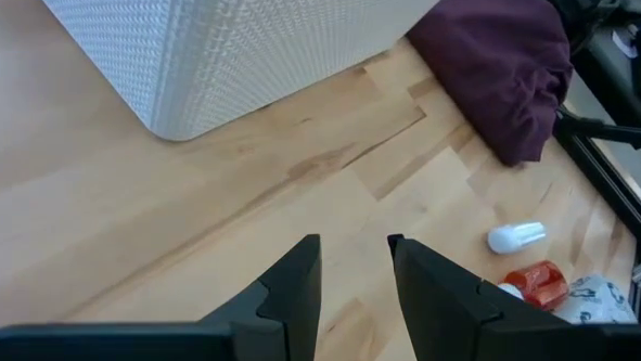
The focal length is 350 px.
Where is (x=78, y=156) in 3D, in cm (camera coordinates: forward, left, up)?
(20.9, 14.3, 1.4)

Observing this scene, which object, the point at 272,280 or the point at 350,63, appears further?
the point at 350,63

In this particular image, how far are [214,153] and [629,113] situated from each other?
0.88 m

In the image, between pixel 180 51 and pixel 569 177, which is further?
pixel 569 177

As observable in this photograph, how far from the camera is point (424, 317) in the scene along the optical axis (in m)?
0.08

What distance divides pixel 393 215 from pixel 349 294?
9.6cm

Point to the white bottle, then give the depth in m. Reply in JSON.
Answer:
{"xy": [516, 239], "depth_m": 0.370}

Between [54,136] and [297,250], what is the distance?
19.4cm

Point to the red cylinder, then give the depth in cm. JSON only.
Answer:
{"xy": [536, 282], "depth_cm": 34.0}

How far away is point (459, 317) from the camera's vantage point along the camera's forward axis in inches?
2.49

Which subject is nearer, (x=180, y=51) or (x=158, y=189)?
(x=180, y=51)

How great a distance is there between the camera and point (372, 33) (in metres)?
0.32

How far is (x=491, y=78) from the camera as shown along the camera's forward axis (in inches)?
18.06

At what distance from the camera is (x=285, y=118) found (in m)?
0.31

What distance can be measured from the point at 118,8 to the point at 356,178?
8.51 inches

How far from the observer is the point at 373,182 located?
13.16 inches

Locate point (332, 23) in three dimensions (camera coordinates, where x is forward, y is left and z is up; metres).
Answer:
(0.238, -0.008, 0.106)

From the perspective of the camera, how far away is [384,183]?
342mm

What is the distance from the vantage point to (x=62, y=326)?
0.04m
